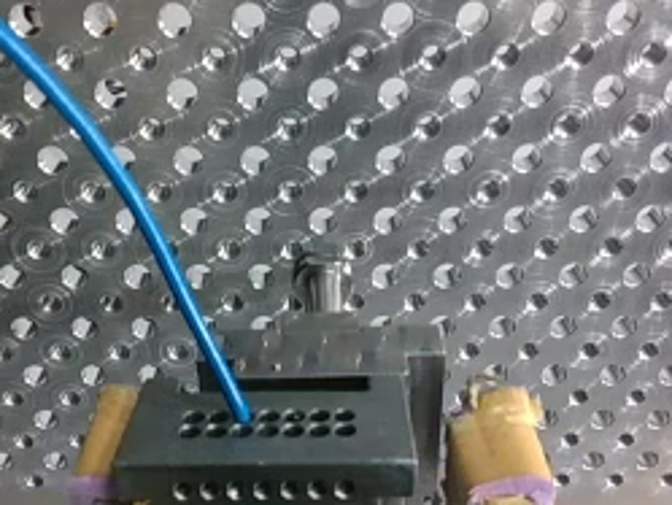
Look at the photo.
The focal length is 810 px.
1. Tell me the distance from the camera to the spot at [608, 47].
22.8 cm.
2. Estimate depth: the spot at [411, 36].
22.5 cm.
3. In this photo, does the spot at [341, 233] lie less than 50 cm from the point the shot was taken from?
Yes.
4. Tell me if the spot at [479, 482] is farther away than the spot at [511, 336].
No.
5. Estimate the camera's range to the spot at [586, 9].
22.3 cm.
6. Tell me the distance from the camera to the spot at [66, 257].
25.5 cm.
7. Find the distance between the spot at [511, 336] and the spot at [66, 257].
14.8 cm.
